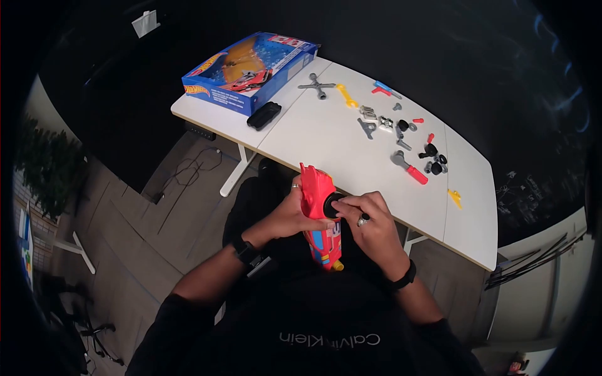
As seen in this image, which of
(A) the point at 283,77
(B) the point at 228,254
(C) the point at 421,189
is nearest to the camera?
(B) the point at 228,254

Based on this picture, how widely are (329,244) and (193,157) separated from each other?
4.196 ft

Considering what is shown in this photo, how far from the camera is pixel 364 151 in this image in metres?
0.54

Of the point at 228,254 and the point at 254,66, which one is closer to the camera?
the point at 228,254

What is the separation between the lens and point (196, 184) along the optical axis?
115.8 centimetres

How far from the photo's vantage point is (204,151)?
4.204 ft

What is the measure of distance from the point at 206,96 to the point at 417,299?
79.0cm

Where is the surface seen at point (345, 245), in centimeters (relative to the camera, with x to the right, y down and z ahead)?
(8.4, 11.4, 39.1)

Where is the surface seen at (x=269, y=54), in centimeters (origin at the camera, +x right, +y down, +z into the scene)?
(-16.0, -59.3, 67.1)

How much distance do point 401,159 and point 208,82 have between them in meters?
0.63

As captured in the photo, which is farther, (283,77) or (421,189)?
(283,77)

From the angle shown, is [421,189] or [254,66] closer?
[421,189]

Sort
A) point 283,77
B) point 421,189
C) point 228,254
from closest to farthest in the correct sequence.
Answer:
point 228,254
point 421,189
point 283,77

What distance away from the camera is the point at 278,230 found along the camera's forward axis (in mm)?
338

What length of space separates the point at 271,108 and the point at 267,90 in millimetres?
64

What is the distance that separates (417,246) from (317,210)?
1.18m

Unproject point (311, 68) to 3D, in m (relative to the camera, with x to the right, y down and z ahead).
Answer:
(0.023, -0.506, 0.677)

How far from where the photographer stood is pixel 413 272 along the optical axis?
292mm

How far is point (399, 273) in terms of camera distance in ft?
0.95

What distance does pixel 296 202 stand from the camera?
1.212ft

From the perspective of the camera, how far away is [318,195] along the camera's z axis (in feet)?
1.10

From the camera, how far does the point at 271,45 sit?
72.8 centimetres

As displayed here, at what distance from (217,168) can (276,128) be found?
2.903 ft
